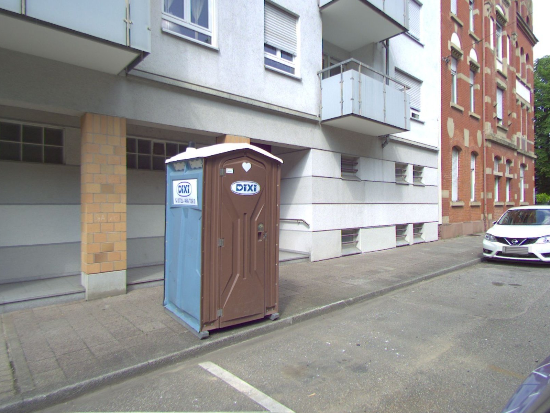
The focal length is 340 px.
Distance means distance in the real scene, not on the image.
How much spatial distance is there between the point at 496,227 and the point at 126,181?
941cm

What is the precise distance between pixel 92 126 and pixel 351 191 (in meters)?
6.83

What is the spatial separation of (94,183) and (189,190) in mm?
2101

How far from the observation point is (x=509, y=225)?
933cm

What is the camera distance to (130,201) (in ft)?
22.8

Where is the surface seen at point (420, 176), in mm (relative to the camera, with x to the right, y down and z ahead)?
(5527, -1092, 13067)

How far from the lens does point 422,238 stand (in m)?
12.8

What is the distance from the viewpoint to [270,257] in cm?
825

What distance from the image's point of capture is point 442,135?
13.9 metres

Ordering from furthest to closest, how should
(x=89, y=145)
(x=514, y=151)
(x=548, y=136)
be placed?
(x=548, y=136) → (x=514, y=151) → (x=89, y=145)

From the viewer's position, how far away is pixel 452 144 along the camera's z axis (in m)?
14.6

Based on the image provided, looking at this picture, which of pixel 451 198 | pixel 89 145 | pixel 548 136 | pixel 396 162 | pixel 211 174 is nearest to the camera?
pixel 211 174

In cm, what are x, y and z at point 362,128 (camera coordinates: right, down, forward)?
(251, -215, 979)

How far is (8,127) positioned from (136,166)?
220 centimetres

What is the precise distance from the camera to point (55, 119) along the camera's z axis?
6043 mm

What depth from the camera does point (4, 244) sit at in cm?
555

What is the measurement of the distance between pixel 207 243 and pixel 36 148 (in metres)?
4.23

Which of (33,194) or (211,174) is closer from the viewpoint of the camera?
(211,174)

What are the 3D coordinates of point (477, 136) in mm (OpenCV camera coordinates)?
(9794, -3266, 16586)

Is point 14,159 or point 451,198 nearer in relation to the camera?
point 14,159

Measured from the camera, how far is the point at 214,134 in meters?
6.97

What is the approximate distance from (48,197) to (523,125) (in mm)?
26152

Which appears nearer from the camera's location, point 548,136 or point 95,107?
point 95,107
